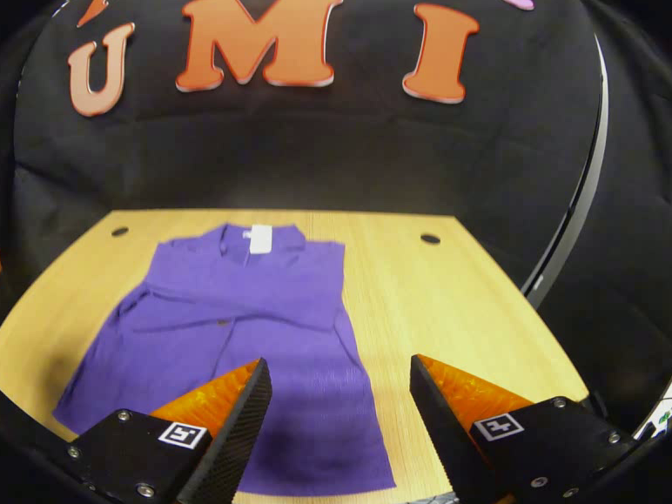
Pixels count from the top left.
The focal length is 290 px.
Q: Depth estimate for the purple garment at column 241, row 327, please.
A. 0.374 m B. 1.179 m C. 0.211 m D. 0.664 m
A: A.
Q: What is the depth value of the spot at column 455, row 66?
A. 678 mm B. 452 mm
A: B.
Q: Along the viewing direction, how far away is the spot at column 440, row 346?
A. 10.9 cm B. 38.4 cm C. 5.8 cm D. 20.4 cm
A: B.
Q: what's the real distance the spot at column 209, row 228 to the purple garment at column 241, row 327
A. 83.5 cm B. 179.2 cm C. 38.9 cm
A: C.
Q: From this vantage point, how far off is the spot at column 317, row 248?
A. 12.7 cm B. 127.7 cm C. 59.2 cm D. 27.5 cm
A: C.
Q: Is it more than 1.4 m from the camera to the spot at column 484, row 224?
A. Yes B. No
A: B.
